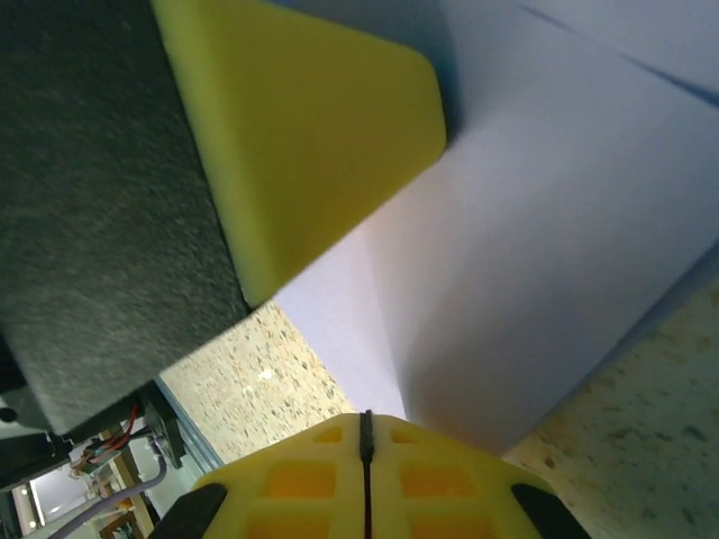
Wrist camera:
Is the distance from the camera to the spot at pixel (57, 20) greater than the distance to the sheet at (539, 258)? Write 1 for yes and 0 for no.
0
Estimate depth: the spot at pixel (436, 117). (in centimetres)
Close to 6.5 centimetres.
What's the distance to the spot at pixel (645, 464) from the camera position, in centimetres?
It's about 6.4 centimetres away.
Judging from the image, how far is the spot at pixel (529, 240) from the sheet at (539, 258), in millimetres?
Straight line: 3 millimetres.
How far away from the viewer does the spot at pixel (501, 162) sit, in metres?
Maybe 0.066 metres.
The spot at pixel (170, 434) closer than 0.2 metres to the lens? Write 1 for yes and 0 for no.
0
